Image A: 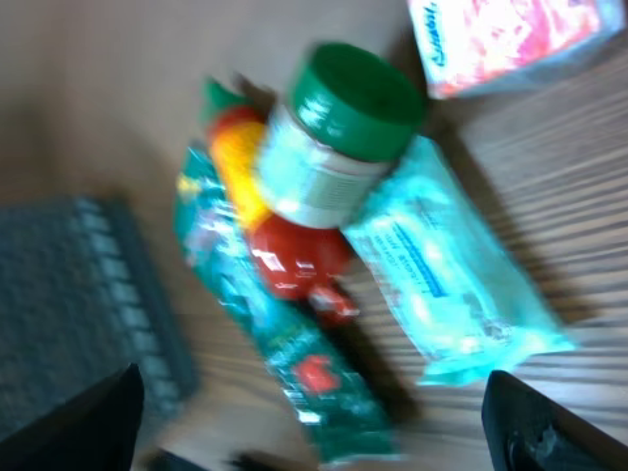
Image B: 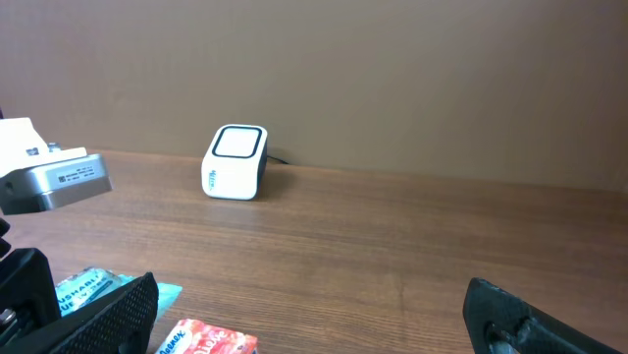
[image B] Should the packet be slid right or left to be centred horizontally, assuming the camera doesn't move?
right
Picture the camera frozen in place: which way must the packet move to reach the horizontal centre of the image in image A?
left
